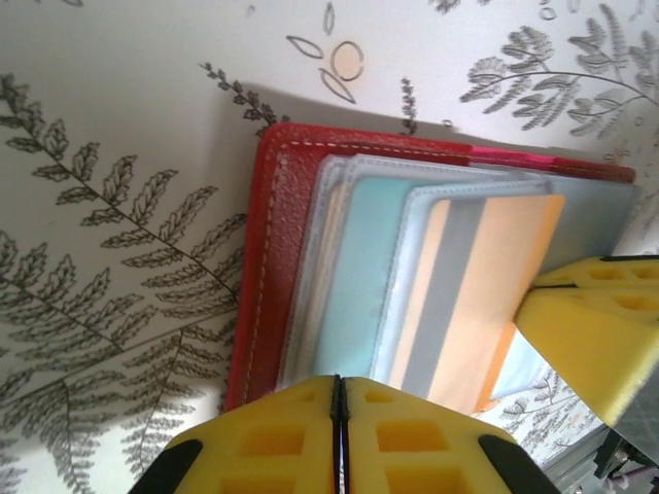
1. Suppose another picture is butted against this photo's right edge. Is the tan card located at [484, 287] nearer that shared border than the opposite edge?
Yes
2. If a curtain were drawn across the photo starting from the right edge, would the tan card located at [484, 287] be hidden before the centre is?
Yes
